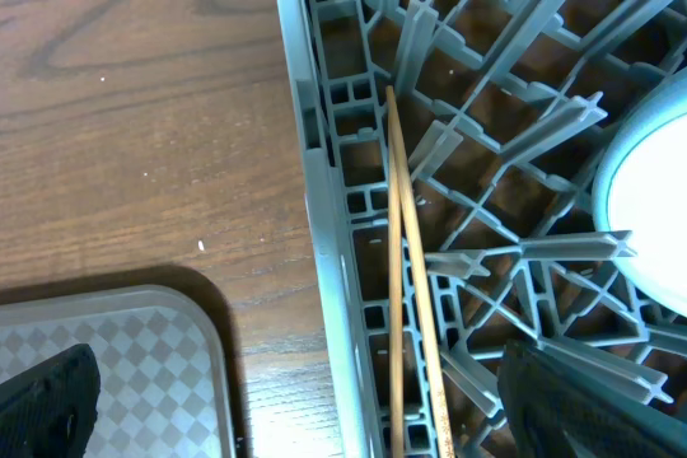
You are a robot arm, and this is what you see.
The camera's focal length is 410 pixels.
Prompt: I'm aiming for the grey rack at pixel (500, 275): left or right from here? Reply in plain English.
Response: Confirmed: right.

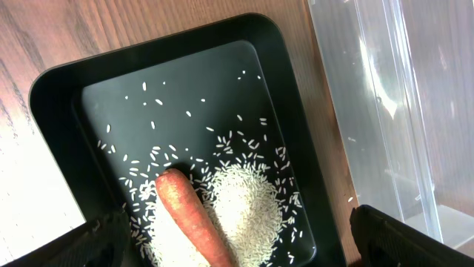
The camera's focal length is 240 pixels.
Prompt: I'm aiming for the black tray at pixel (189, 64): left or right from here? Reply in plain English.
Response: Confirmed: left.

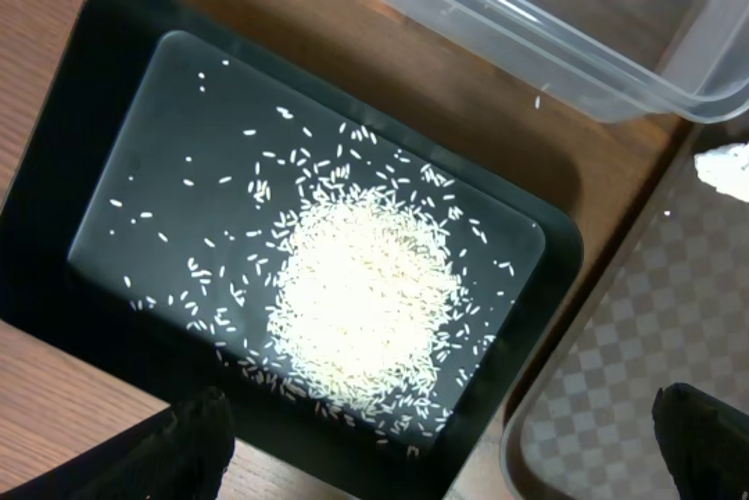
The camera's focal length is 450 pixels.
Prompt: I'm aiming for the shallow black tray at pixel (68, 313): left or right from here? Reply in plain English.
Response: Confirmed: left.

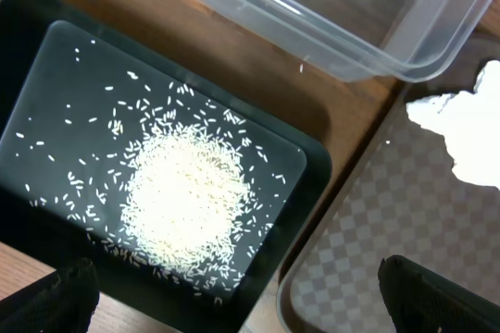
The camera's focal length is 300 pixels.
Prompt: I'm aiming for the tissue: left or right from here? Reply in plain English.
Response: Confirmed: right.

